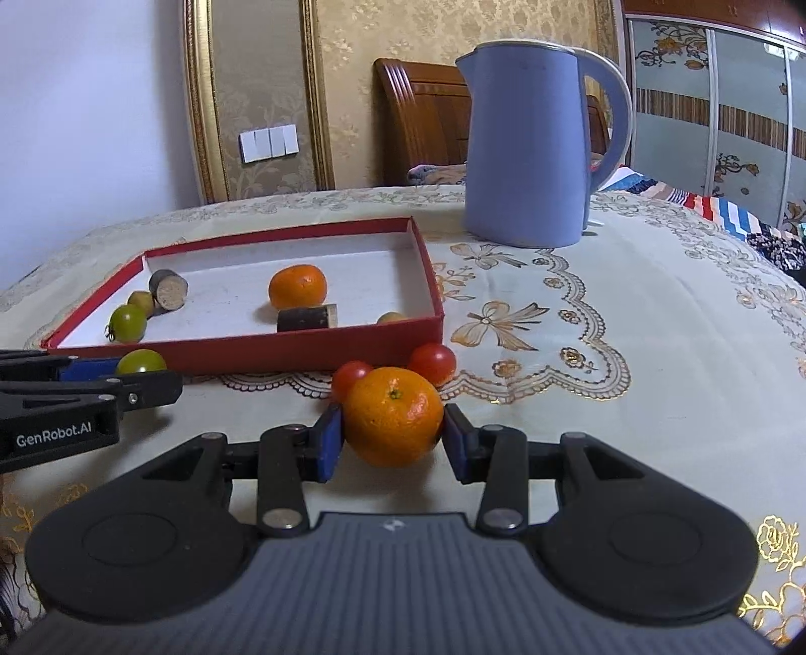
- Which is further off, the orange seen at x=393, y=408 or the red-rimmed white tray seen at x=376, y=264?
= red-rimmed white tray
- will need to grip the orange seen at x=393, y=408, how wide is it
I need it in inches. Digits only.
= 1.4
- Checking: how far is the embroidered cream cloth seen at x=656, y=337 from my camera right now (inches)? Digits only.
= 9.1
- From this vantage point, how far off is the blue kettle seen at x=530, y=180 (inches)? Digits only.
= 14.2
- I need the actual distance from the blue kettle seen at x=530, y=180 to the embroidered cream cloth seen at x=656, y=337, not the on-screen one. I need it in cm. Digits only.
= 21.3
